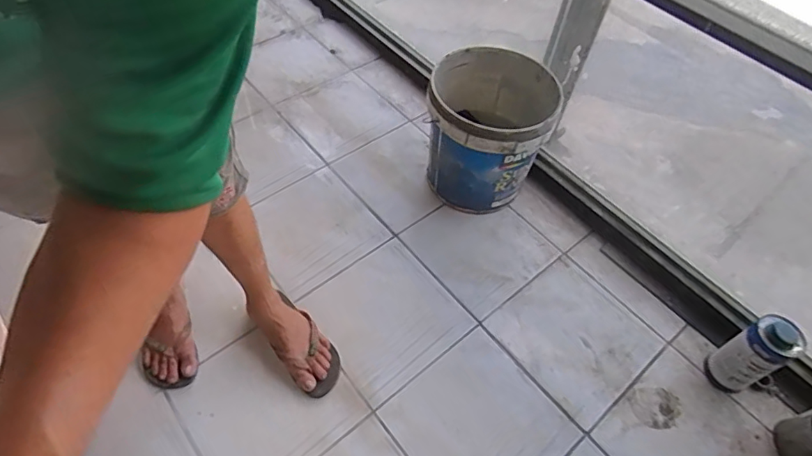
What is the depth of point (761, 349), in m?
0.981
